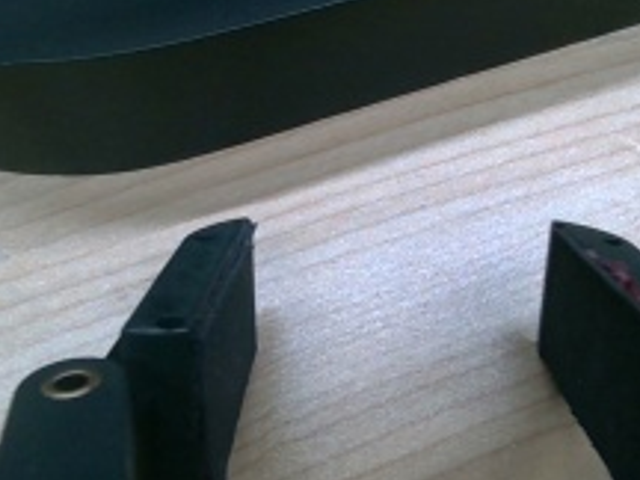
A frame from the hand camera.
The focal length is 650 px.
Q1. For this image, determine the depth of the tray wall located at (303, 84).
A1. 12.2 centimeters

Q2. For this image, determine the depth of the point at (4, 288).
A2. 11.6 centimeters

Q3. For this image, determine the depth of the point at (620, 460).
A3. 7.4 centimeters

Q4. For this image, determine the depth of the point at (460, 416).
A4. 10.2 centimeters

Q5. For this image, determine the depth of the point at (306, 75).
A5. 12.0 centimeters

